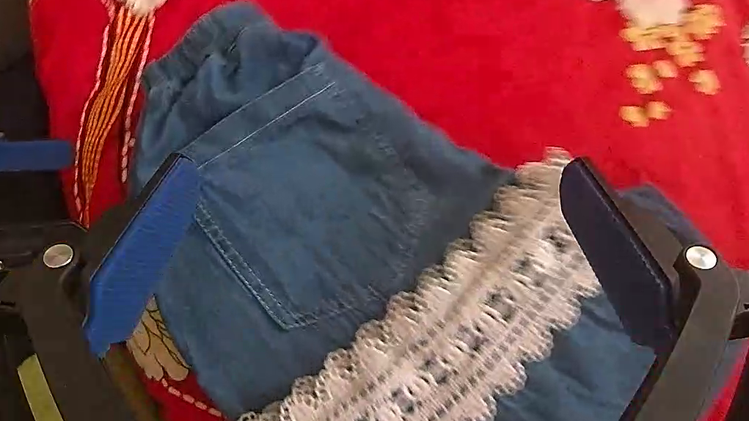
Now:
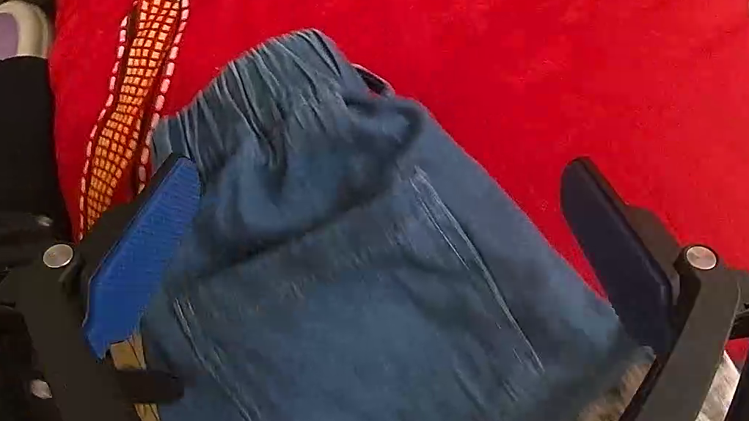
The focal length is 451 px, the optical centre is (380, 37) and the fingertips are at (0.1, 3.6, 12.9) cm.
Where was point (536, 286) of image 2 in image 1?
[419, 141]
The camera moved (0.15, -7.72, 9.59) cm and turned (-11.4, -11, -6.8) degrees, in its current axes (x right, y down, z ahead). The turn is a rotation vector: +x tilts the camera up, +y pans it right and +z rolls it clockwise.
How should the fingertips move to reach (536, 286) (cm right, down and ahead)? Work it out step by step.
In image 1: (419, 141)
Lens distortion: too large to triangulate
Estimated depth ~ 13.5 cm
Right of the camera ~ 5.5 cm
Down from the camera ~ 8.9 cm
From the fingertips = (right, down, depth) - fingertips = (5.5, 8.9, 13.5) - (0.1, 3.6, 12.9) = (5.4, 5.3, 0.6) cm
If I closed now, would that point be between the fingertips? no
